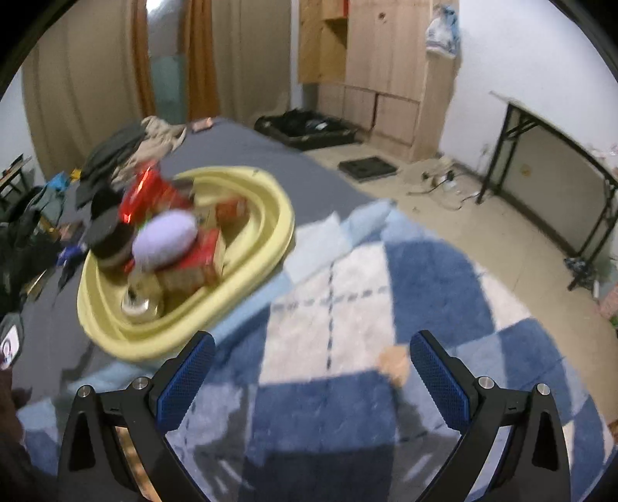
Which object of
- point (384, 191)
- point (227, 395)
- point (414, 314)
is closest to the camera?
point (227, 395)

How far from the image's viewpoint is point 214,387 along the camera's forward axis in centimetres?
15.1

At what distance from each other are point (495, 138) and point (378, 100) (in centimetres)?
90.0

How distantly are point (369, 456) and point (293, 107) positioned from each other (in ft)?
7.822

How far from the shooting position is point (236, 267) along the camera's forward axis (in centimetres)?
20.2

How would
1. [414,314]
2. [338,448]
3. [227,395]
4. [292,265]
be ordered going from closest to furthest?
[338,448], [227,395], [414,314], [292,265]

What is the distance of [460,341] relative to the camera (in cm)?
15.8

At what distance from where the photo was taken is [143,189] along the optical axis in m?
0.178

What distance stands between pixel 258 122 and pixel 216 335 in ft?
6.251

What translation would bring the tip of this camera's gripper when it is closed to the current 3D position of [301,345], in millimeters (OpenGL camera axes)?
(-9, -24, -40)

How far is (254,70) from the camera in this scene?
55.41 inches

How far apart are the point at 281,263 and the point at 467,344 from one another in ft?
0.584

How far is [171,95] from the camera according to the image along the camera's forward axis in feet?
4.476

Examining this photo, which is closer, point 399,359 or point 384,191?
point 399,359

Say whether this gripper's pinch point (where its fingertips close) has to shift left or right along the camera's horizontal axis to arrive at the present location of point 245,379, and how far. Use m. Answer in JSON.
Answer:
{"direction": "left", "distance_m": 0.050}

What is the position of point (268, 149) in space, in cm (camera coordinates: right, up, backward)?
(-8.3, 21.8, -41.2)

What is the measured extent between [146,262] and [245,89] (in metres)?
1.990

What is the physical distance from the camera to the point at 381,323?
6.90 inches

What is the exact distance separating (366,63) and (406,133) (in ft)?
2.045

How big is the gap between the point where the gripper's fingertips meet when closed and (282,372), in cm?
5.3

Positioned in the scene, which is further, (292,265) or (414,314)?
(292,265)

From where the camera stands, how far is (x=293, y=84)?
170.2 centimetres

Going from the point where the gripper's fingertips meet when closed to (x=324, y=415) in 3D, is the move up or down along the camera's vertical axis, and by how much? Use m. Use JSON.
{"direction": "down", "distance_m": 0.063}

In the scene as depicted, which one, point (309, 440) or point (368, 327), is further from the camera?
point (368, 327)

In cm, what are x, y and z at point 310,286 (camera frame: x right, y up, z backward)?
(-0.1, -2.0, -20.5)

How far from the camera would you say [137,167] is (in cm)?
38.7

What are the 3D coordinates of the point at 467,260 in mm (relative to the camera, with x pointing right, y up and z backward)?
(165, 4, -215)
